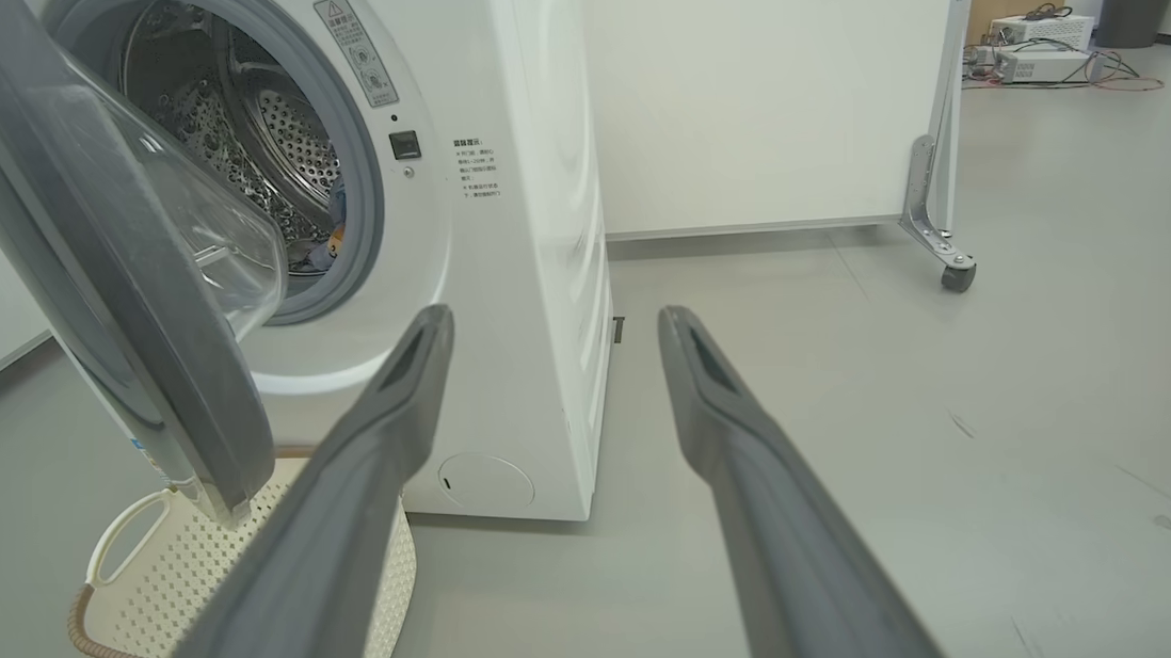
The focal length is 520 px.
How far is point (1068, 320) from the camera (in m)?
0.78
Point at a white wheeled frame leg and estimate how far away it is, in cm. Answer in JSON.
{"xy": [959, 267], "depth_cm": 85.7}
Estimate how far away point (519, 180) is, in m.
0.40
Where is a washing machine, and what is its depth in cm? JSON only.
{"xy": [334, 32], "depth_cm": 37.5}
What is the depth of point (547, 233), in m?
0.45
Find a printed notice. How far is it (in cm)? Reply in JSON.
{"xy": [476, 160], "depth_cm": 39.1}
